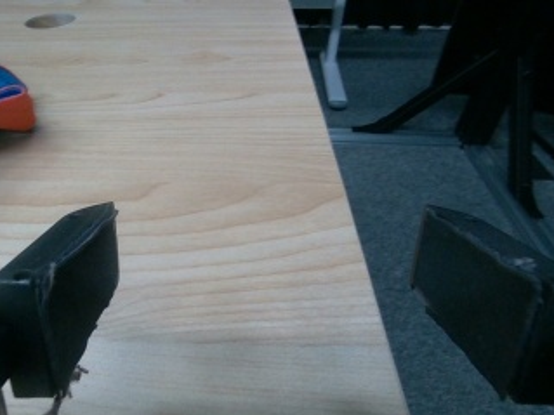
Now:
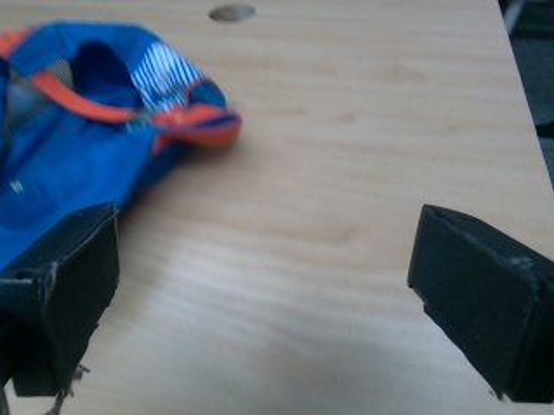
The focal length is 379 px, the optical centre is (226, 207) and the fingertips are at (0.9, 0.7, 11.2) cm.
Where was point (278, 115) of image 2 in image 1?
[88, 101]
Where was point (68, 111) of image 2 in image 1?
out of view
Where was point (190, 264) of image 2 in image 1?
out of view
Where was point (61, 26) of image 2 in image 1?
out of view
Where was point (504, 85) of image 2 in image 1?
[293, 57]
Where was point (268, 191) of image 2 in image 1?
[70, 167]
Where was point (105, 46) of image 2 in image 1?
out of view
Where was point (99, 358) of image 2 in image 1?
out of view
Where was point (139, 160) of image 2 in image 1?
out of view
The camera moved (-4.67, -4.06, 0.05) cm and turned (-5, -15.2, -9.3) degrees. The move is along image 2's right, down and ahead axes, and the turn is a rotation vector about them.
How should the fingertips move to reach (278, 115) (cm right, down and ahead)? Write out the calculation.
Match in image 1: (88, 101)
Lens distortion: small
With the camera's turn undone = (88, 101) rotated by (5, 15.2, 9.3) degrees = (212, 58)
Parallax in x = 212 − 278 = -66 px
Pixels from centre = 212 − 226 = -14 px
Depth = (focal length × move right − pixels from centre × move ahead) ÷ parallax = (379 × (-4.67) − (-14) × 0.05) ÷ (-66) = (-1769.93 − (-0.7)) ÷ (-66) = -1769.23 ÷ (-66) = 26.8 cm
Right of the camera = (x − centre x) × depth ÷ focal length = (278 − 226) × 26.8 ÷ 379 = 3.7 cm
Down from the camera = (y − centre y) × depth ÷ focal length = (115 − 207) × 26.8 ÷ 379 = -6.5 cm
From the fingertips = (right, down, depth) − fingertips = (3.7, -6.5, 26.8) − (0.9, 0.7, 11.2) = (2.8, -7.2, 15.6) cm
Would closing now pinch that exact spot? no
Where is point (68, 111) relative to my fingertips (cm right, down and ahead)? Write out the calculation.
Match in image 1: out of view, so can't triangulate
Depth by eye ≈ 25.9 cm
Right of the camera = (x − centre x) × depth ÷ focal length = (68 − 226) × 25.9 ÷ 379 = -10.8 cm
Down from the camera = (y − centre y) × depth ÷ focal length = (111 − 207) × 25.9 ÷ 379 = -6.6 cm
From the fingertips = (right, down, depth) − fingertips = (-10.8, -6.6, 25.9) − (0.9, 0.7, 11.2) = (-11.7, -7.3, 14.7) cm
Would closing now pinch that exact spot? no
